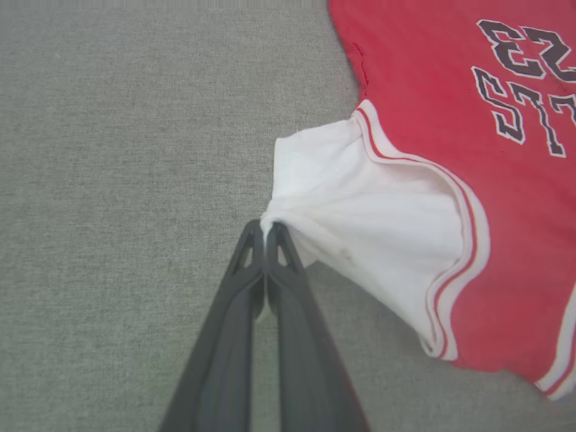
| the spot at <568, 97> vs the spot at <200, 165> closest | the spot at <200, 165> |
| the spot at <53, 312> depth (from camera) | 13.1 cm |
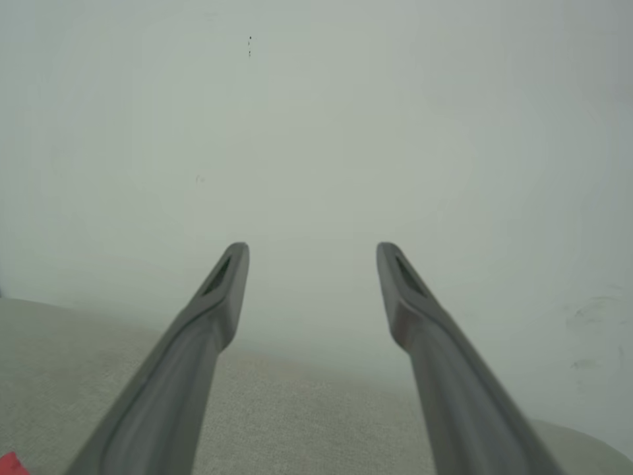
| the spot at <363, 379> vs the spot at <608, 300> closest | the spot at <608, 300> |
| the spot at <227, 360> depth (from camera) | 48.2 cm |
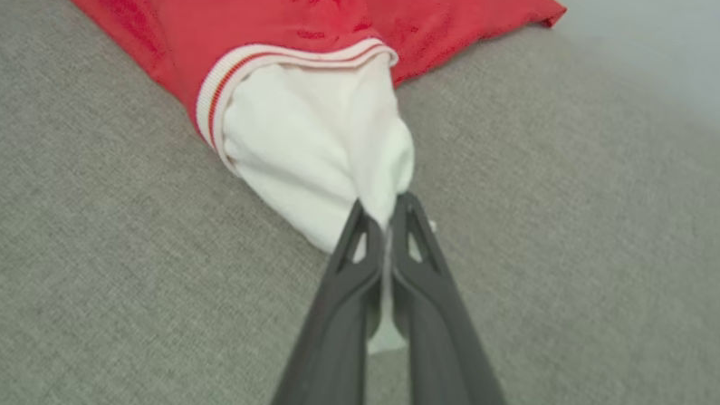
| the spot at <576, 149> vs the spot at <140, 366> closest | the spot at <140, 366> |
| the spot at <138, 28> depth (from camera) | 20.9 cm |
